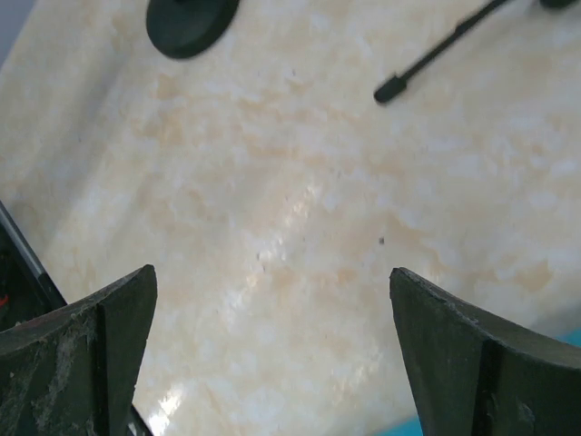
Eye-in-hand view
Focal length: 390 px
1. Please determine whether point <532, 392> is closer to the camera than point <539, 141>. Return a boolean.
true
2. What's the distance from my viewpoint to point <539, 182>?
~23.2 centimeters
3. Check which of point <44, 343> and point <403, 123> is farther from the camera.
point <403, 123>
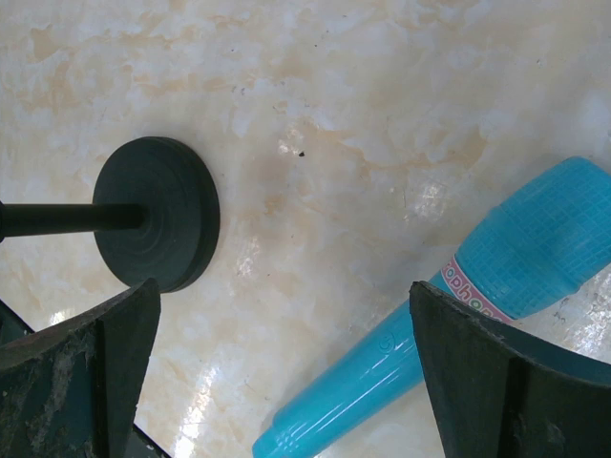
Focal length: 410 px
4. Please determine whether point <588, 413> is closer to the camera than point <483, 117>. Return a boolean.
true
5. What's the distance from my viewpoint to point <349, 371>?
~20.8 centimeters
6. Check which of point <43, 34> and point <505, 164> is farther from the camera.
point <43, 34>
